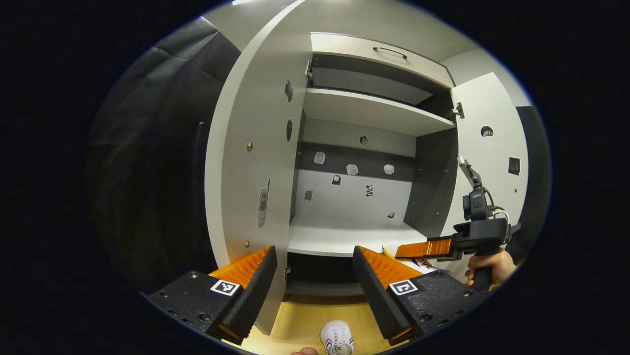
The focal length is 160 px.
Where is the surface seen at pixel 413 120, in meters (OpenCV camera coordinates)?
(0.336, -0.228, 0.426)

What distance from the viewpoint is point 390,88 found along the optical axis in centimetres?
49.4

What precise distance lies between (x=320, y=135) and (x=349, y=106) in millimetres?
215

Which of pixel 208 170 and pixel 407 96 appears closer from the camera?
pixel 208 170

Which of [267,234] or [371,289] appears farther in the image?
[267,234]

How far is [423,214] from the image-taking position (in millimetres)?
476

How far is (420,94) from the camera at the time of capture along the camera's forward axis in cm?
45.6

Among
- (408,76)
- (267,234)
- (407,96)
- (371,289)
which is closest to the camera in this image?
(371,289)

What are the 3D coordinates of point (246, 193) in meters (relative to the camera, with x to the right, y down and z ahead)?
(-0.056, 0.013, 0.120)

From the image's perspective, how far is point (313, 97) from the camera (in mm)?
401

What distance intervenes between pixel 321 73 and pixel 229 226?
620mm

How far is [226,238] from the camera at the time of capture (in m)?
0.091

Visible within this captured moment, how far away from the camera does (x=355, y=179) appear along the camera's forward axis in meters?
0.636

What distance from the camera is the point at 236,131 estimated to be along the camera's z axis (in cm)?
9.2

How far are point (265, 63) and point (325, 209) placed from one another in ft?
2.041

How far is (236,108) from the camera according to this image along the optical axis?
8.4 centimetres

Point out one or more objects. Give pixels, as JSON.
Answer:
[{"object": "wooden floor", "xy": [299, 320]}]

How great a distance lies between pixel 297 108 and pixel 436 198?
0.527m
